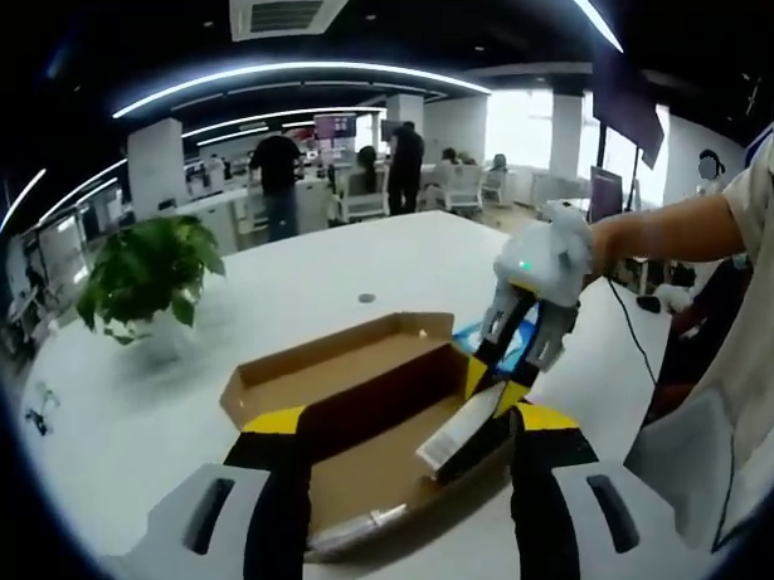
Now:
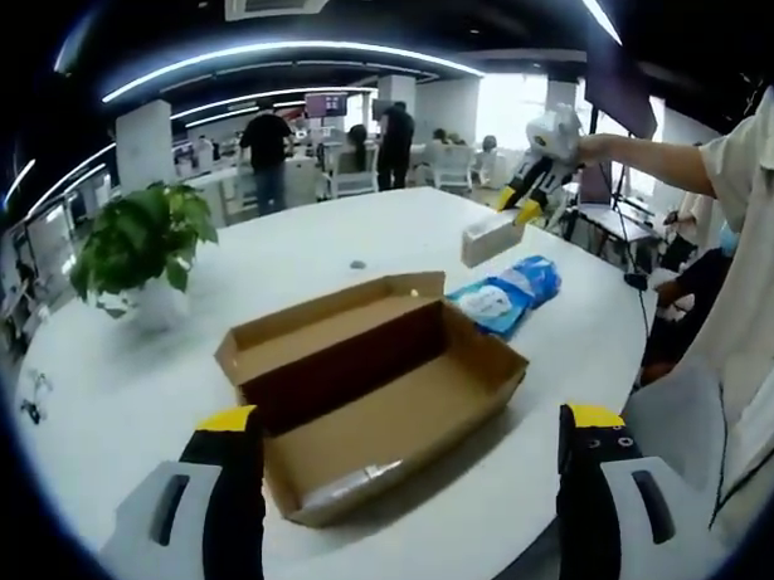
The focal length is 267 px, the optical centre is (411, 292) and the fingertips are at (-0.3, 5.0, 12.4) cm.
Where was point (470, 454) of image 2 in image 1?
[474, 499]
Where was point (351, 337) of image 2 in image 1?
[358, 385]
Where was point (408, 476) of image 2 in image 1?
[411, 519]
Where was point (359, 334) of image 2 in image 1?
[365, 381]
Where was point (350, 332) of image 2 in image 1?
[357, 379]
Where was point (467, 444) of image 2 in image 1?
[472, 489]
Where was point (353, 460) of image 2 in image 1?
[359, 504]
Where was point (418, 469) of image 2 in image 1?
[421, 514]
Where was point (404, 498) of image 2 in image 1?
[406, 540]
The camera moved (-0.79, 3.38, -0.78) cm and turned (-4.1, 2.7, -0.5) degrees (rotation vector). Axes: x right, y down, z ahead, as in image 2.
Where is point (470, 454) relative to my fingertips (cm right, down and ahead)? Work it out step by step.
Same point in image 1: (474, 499)
Lens distortion: too large to triangulate
Estimated depth ≈ 26.6 cm
Right of the camera ≈ 6.9 cm
Down from the camera ≈ 19.2 cm
From the fingertips = (right, down, depth) − fingertips = (6.9, 19.2, 26.6) − (-0.3, 5.0, 12.4) = (7.2, 14.2, 14.2) cm
Would the fingertips close on that exact spot? no
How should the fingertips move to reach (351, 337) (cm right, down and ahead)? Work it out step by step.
Same point in image 1: (358, 385)
Lens distortion: too large to triangulate
Estimated depth ≈ 30.1 cm
Right of the camera ≈ -6.9 cm
Down from the camera ≈ 5.3 cm
From the fingertips = (right, down, depth) − fingertips = (-6.9, 5.3, 30.1) − (-0.3, 5.0, 12.4) = (-6.6, 0.3, 17.7) cm
Would the fingertips close on that exact spot? no
